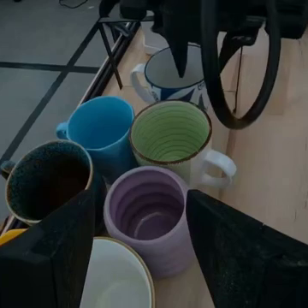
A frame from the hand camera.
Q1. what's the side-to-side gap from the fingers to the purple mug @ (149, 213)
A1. 2.3 centimetres right

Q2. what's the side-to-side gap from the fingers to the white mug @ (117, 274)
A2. 1.2 centimetres left

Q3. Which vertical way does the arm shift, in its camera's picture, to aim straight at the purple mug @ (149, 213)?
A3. down

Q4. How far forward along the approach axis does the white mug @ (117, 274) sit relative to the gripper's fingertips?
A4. 7.9 centimetres

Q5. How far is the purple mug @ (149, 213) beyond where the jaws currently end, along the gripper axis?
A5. 18.0 centimetres

